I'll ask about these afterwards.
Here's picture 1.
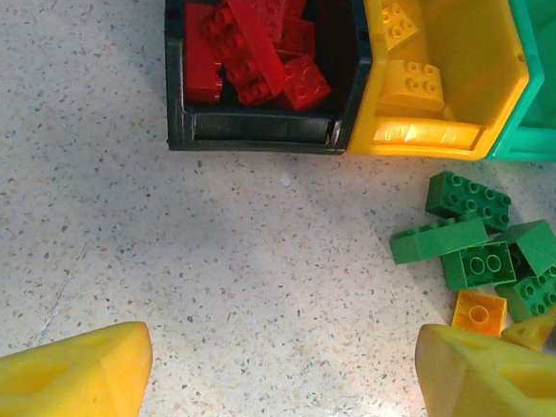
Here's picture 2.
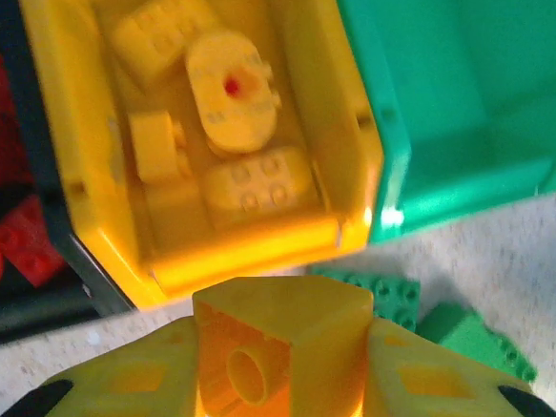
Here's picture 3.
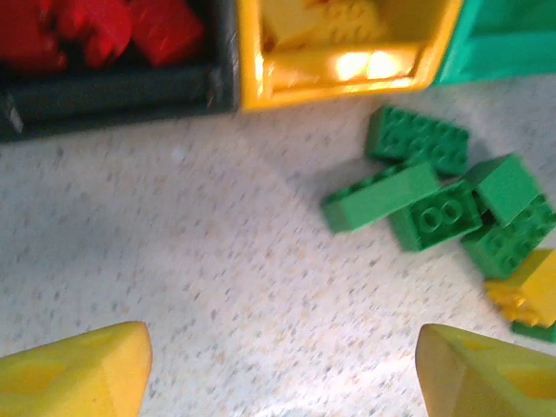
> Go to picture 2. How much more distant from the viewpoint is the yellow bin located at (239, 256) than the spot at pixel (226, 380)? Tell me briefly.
By about 103 mm.
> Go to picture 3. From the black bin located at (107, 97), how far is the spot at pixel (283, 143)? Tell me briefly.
About 104 mm.
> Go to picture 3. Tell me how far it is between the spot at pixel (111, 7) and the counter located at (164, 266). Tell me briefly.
Somewhere around 133 mm.
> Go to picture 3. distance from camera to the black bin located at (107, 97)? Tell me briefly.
177 mm from the camera.
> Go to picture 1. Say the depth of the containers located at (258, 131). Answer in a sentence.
It's 240 mm away.
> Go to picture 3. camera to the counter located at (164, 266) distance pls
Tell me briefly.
Estimated at 210 mm.
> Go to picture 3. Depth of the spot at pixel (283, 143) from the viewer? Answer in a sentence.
I'd estimate 234 mm.
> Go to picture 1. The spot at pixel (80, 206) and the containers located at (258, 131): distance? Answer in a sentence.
I'd say 124 mm.
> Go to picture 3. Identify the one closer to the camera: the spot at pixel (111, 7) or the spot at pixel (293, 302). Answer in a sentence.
The spot at pixel (111, 7) sits closer.
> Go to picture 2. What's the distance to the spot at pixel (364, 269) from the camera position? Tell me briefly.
228 mm from the camera.
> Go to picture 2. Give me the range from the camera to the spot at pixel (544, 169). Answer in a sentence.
I'd say 198 mm.
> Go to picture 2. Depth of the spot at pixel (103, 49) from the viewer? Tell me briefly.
Approximately 199 mm.
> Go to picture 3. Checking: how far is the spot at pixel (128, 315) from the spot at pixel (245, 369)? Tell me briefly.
Somewhere around 73 mm.
